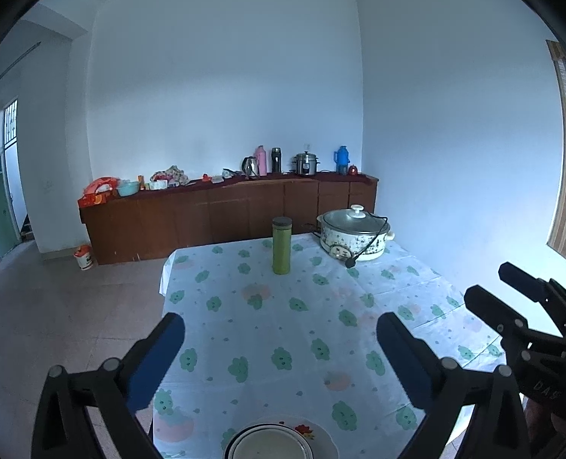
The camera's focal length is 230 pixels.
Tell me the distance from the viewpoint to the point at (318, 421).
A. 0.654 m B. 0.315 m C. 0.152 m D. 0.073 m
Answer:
B
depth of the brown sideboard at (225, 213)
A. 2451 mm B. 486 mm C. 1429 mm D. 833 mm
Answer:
A
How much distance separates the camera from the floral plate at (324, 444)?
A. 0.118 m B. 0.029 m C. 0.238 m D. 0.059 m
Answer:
C
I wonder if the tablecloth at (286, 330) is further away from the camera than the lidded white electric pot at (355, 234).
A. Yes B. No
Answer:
B
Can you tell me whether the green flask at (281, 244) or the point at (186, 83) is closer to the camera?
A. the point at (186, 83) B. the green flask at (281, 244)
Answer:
B
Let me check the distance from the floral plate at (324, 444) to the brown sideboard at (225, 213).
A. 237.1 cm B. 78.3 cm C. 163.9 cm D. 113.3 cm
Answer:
A
